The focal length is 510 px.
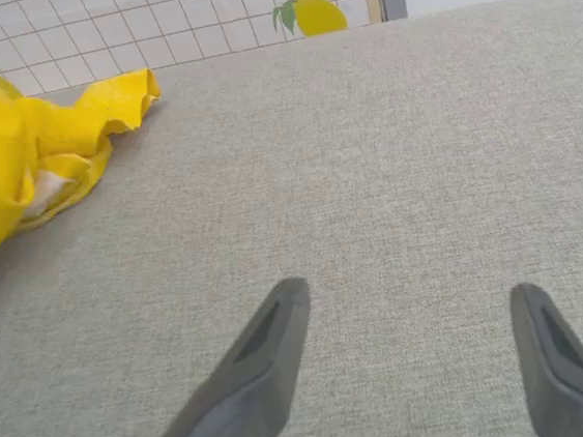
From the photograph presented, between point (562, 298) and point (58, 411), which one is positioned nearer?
point (562, 298)

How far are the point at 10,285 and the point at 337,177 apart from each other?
5.90 inches

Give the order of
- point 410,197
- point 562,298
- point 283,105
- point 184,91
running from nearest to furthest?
point 562,298 → point 410,197 → point 283,105 → point 184,91

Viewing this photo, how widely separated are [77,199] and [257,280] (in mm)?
124

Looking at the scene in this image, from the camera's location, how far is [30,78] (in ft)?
3.29

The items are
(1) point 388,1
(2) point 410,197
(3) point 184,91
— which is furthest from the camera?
(1) point 388,1

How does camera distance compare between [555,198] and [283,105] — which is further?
[283,105]

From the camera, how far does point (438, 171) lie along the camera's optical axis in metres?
0.23

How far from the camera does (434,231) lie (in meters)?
0.20

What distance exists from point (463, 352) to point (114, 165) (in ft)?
0.73

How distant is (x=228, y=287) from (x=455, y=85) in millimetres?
171

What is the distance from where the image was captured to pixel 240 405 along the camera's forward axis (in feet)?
0.26

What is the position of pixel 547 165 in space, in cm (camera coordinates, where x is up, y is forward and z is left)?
(2.4, 21.0, -11.3)

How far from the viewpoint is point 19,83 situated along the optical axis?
3.312ft

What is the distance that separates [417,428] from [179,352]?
9.0cm

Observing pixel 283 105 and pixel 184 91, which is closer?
pixel 283 105

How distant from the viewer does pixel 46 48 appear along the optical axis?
3.162 feet

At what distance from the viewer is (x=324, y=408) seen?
0.523ft

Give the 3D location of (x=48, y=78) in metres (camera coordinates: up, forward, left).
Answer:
(0.243, 0.995, 0.413)

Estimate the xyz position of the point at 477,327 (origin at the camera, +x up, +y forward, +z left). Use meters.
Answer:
(-0.037, 0.163, -0.063)

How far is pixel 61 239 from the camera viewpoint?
10.27 inches

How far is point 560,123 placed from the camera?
0.23m

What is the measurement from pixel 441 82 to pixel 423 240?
0.430 ft
